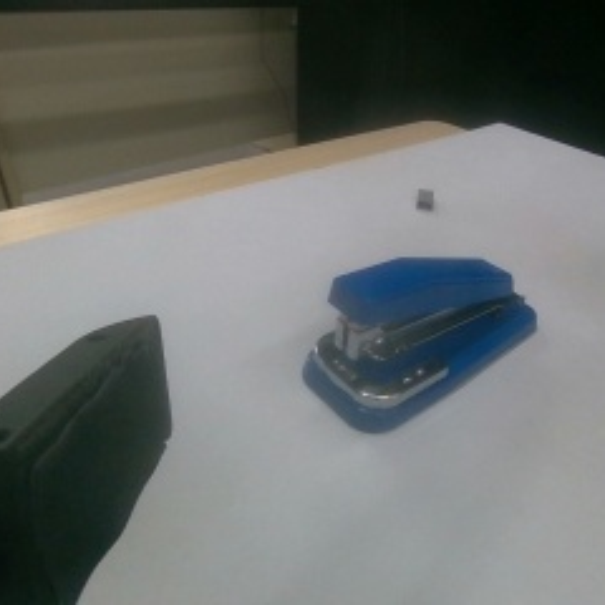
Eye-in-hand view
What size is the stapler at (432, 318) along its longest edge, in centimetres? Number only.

11.2

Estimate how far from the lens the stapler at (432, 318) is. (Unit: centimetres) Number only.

26.7

